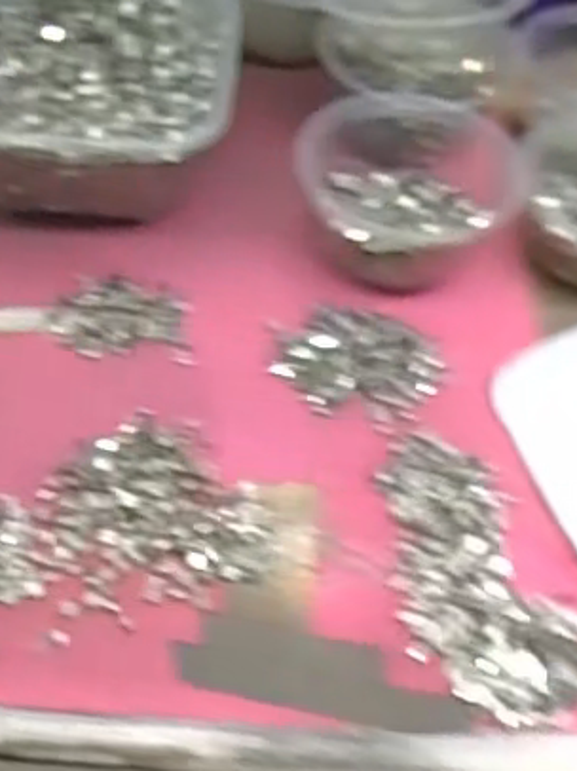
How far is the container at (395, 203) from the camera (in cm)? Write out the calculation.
Endpoints: (297, 182), (525, 182)
Actual size ≈ 12.6 cm
Size in the image = 525 - 297 = 228 px
Focal length ≈ 1060 px
Depth = focal length * actual size / size in the image = 1060 * 12.6 / 228 = 58.6 cm
